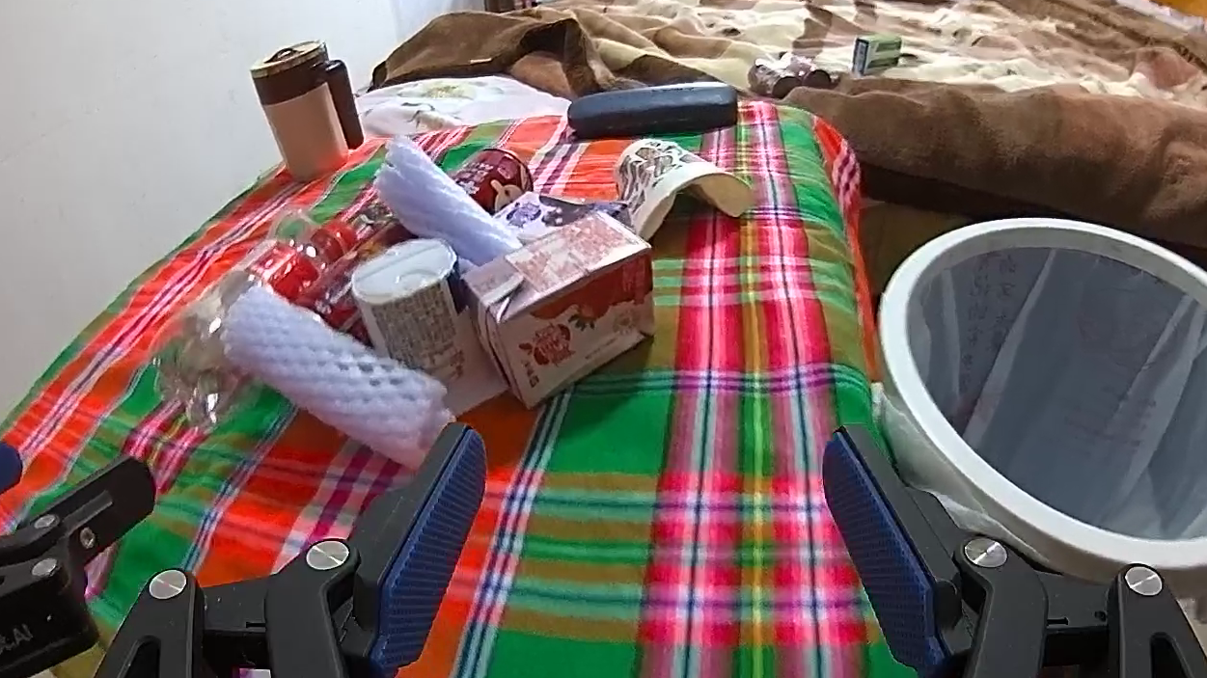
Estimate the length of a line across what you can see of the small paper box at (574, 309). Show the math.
True span: about 5.9 cm
Endpoints: (533, 240), (605, 362)
Span in the image = sqrt((605 - 533)^2 + (362 - 240)^2) = 142 px
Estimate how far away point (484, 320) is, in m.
0.22
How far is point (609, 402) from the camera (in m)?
0.23
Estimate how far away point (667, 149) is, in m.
0.35
